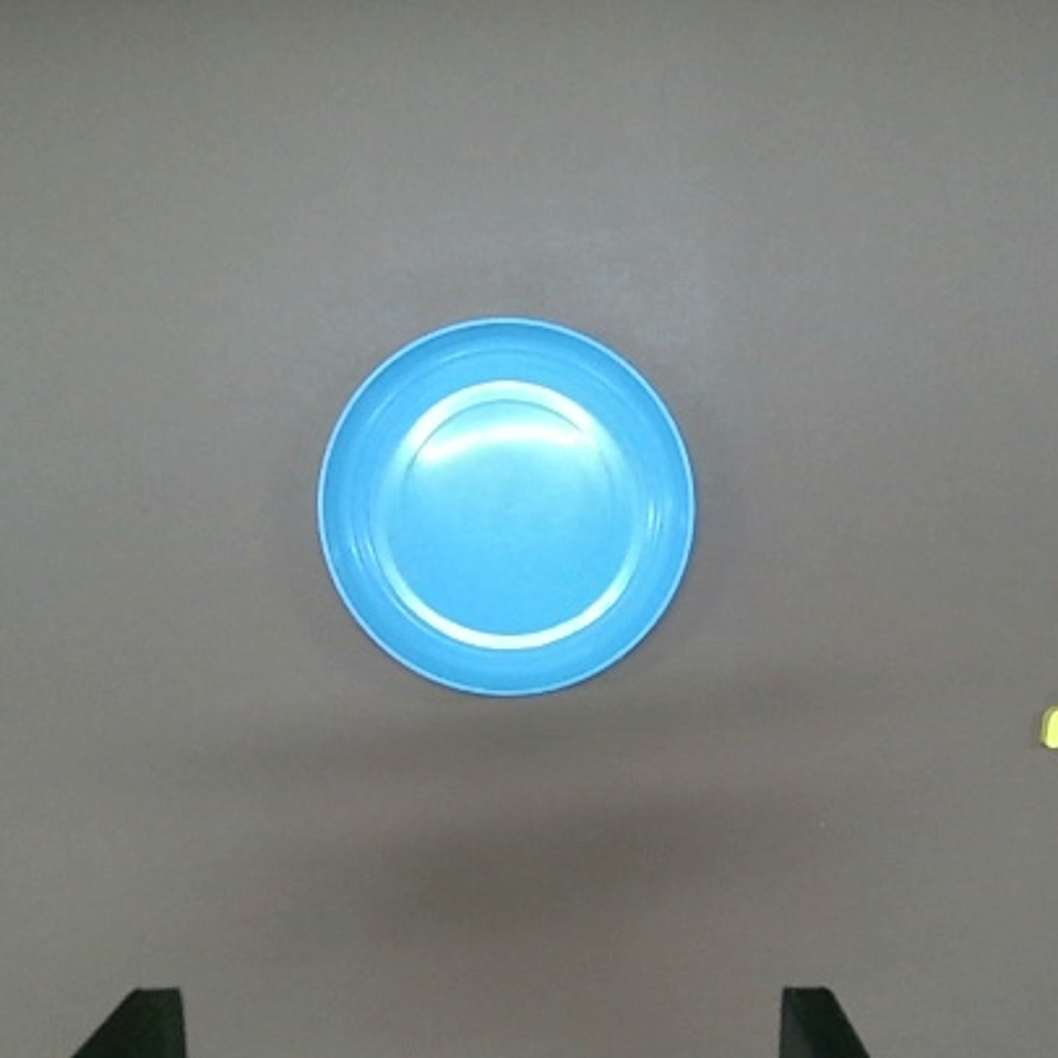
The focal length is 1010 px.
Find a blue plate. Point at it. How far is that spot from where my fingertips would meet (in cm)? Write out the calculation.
Where the fingertips would meet: at (486, 1011), depth ≈ 16.4 cm
Blue plate: at (504, 501), depth ≈ 54.6 cm
Ahead = object depth − fingertip depth = 54.6 − 16.4 = 38.2 cm
Right of the fingertips ≈ -1.4 cm
Down from the fingertips ≈ -13.1 cm
Total distance = √(ahead² + right² + down²) = √(38.2² + (-1.4)² + (-13.1)²) = 40.4 cm
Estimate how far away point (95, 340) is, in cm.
53.8
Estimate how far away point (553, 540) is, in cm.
55.0
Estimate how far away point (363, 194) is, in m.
0.530
